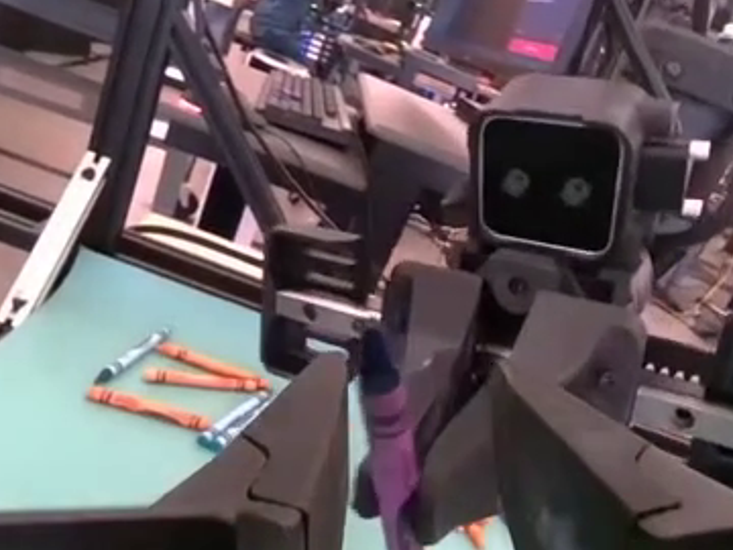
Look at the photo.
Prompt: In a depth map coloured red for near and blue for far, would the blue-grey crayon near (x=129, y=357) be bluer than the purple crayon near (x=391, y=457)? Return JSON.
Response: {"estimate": "yes"}

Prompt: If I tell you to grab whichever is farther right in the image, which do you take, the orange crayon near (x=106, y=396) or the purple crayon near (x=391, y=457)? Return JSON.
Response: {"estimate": "the purple crayon"}

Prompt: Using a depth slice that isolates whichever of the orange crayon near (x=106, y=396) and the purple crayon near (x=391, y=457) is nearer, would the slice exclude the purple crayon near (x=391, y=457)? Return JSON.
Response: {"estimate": "no"}

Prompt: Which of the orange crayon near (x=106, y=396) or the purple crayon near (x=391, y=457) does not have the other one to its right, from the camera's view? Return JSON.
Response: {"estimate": "the purple crayon"}

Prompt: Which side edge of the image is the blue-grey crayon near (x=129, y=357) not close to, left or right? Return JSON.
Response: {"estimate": "right"}

